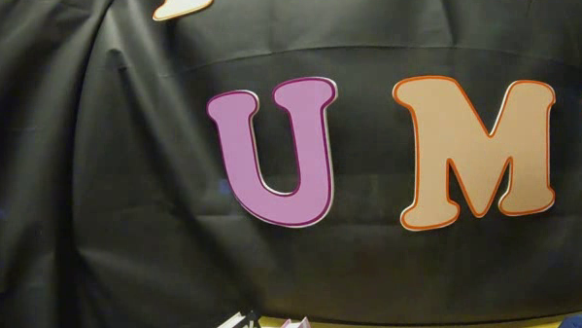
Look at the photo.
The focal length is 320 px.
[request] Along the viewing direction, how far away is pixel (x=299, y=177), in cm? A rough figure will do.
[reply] 59 centimeters from the camera.
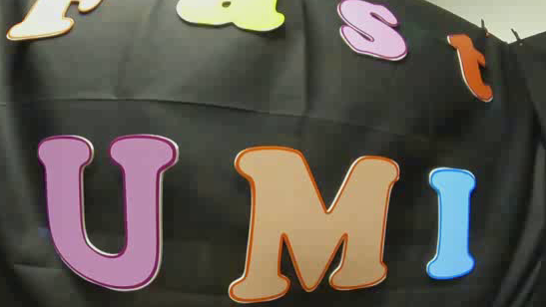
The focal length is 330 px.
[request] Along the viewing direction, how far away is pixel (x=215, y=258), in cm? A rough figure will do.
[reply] 54 centimeters from the camera.
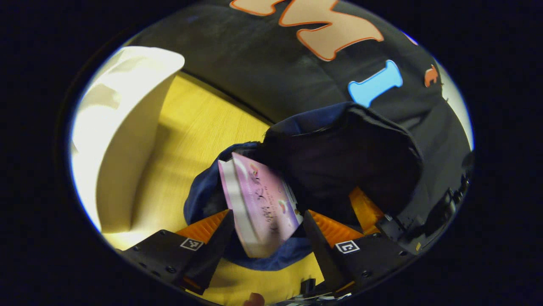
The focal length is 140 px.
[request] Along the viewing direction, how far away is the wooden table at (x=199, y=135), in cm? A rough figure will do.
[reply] 30 centimeters from the camera.
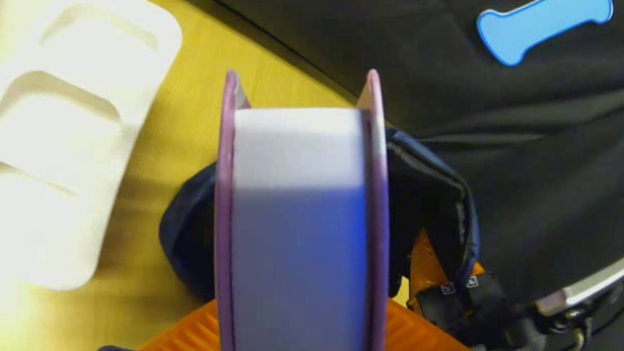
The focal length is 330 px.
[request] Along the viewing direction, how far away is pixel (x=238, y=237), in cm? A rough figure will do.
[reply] 8 centimeters from the camera.
